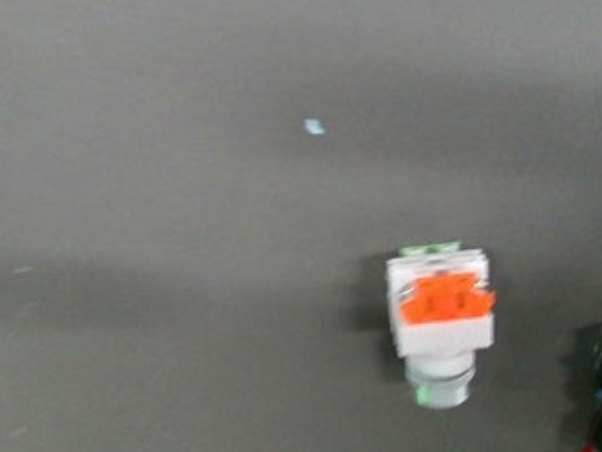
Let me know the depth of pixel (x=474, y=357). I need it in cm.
31 cm
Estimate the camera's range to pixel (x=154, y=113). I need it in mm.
266 mm
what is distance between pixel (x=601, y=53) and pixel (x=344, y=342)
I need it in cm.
15 cm
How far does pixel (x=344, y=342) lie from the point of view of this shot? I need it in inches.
12 in
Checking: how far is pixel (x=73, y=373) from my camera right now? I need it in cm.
31 cm
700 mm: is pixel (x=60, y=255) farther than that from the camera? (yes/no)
No
